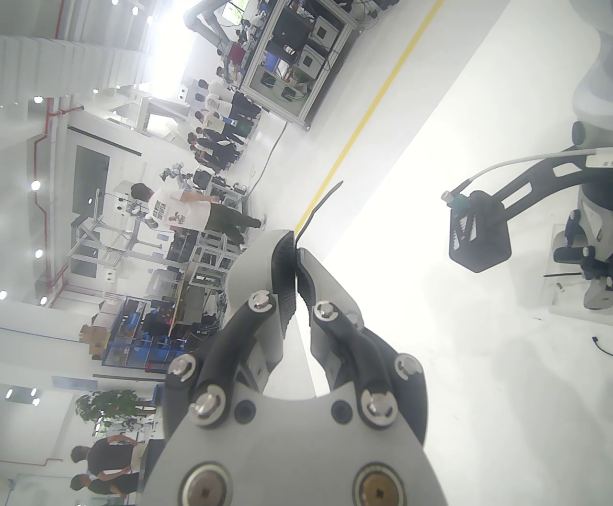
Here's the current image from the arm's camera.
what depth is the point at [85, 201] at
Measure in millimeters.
Depth: 5398 millimeters.
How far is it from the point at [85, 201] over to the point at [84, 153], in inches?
I get 44.8 inches.
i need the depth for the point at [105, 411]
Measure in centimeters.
About 426.9 centimeters.
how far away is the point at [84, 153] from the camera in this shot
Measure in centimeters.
Roughly 508.7 centimeters from the viewpoint.
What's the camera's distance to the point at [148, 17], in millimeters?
It's roughly 4392 millimeters from the lens.
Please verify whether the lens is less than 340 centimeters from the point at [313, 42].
yes
